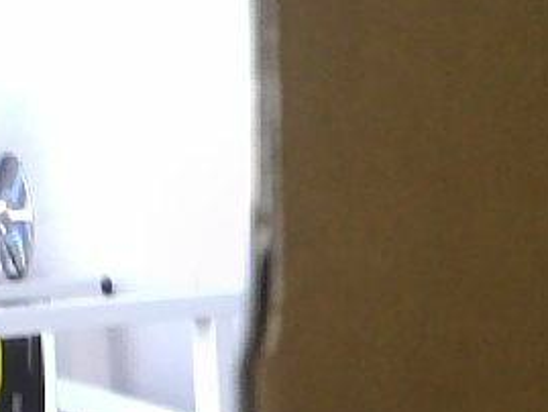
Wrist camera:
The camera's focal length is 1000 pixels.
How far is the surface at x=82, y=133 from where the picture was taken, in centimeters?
275 centimeters
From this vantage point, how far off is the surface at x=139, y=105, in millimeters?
2419 millimeters
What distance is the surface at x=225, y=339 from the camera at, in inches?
75 inches
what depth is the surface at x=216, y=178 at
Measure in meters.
2.10 meters
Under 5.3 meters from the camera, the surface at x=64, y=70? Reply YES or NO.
YES
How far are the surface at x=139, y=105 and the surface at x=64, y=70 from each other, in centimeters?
52 centimeters
